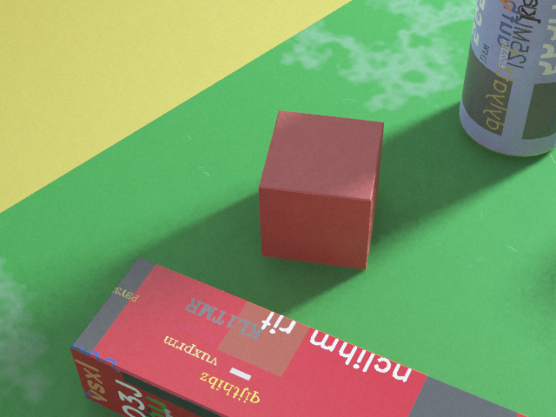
<question>Which one is farther, camera-wise: the spot at [59, 34] or the spot at [124, 399]?</question>
<answer>The spot at [59, 34]</answer>
<question>As seen in the photo, which lies farther from the camera: the spot at [108, 142] or the cube at [321, 188]?</question>
<answer>The spot at [108, 142]</answer>
<question>Please report the distance between the lens and the spot at [36, 259].</question>
<answer>Roughly 449mm</answer>
<question>Is the gap between the camera and the spot at [346, 92] smaller than 1000mm? Answer yes or no.</question>
<answer>Yes</answer>
